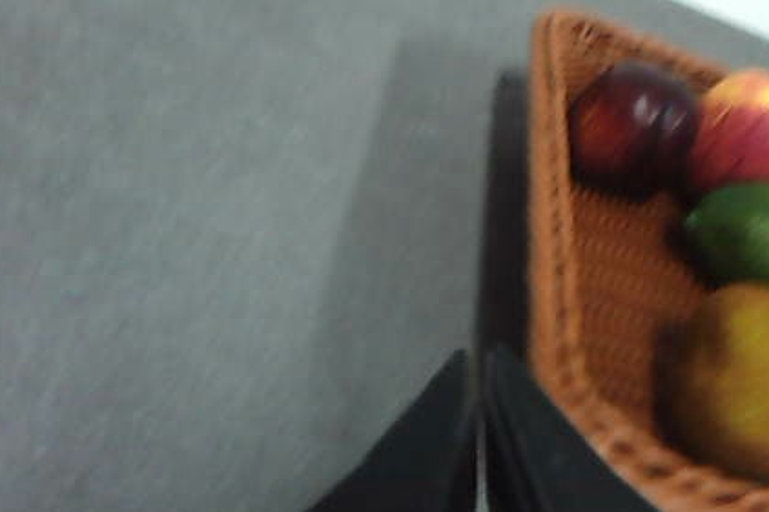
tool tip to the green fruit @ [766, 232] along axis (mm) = 221
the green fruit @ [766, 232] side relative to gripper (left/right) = right
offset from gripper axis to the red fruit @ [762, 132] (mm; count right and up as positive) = [132, -48]
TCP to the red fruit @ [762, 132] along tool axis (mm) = 270
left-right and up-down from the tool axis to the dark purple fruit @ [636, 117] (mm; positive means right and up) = [70, -37]
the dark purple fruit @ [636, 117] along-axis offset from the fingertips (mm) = 260
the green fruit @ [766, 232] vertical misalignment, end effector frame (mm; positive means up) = -78
